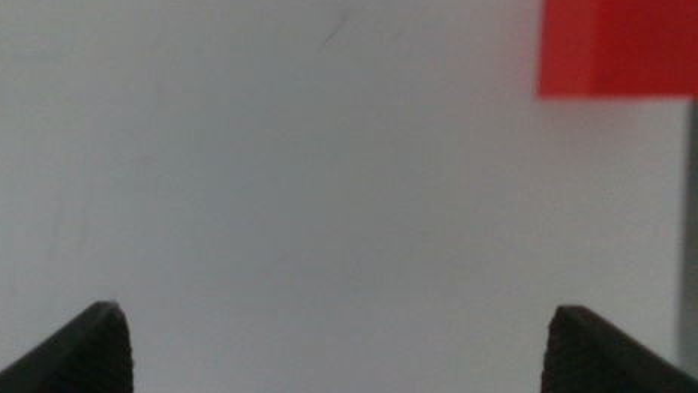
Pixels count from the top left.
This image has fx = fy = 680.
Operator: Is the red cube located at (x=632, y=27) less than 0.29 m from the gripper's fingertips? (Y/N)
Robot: Y
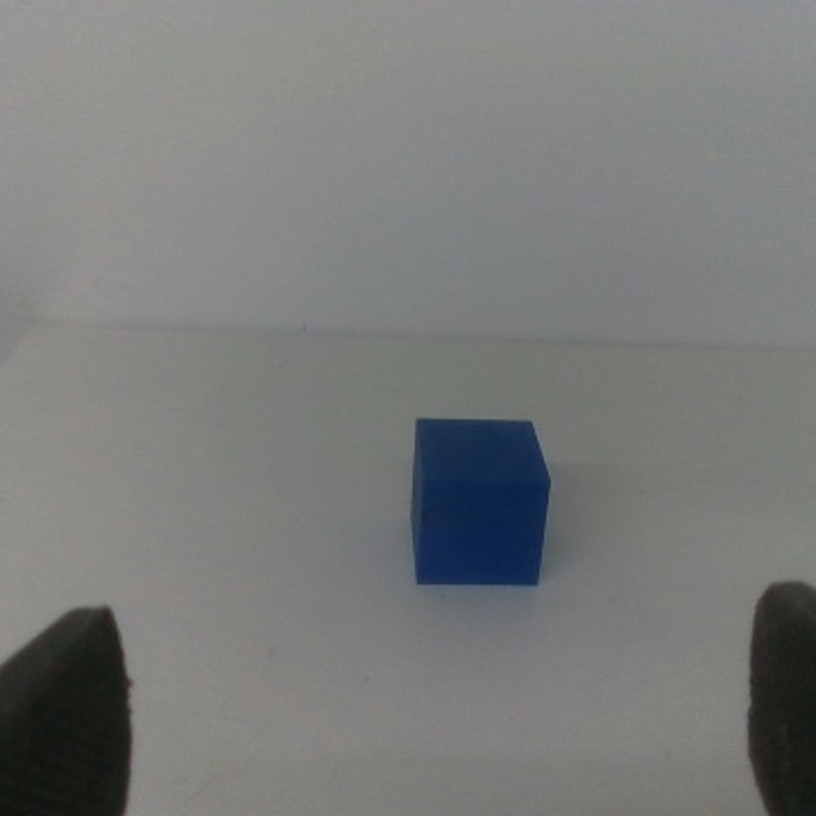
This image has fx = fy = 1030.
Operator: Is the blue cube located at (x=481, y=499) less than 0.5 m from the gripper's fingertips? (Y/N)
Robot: Y
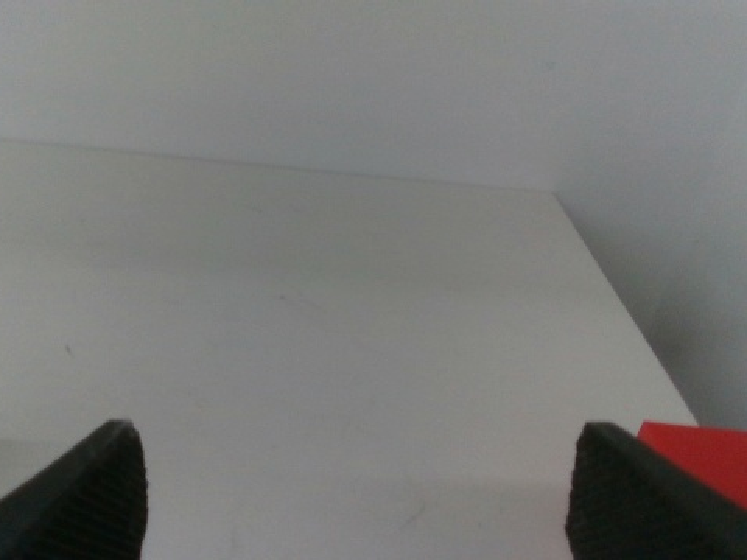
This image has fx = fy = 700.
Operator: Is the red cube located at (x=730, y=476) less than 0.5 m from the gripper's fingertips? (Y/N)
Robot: Y
